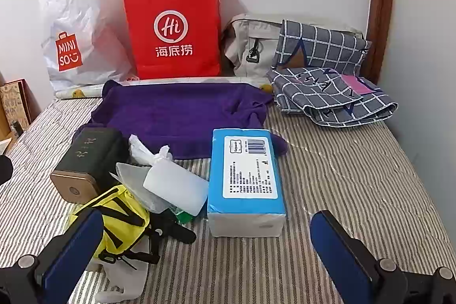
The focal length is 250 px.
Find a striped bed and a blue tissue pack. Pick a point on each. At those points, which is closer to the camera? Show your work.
Striped bed: at (341, 172), depth ≈ 37.4 cm
Blue tissue pack: at (243, 170), depth ≈ 30.8 cm
Comparison: 30.8 < 37.4
Closer: blue tissue pack
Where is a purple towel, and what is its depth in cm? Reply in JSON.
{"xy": [178, 112], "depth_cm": 52.6}
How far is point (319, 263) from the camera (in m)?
0.256
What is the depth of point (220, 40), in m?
0.605
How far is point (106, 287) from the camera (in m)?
0.243
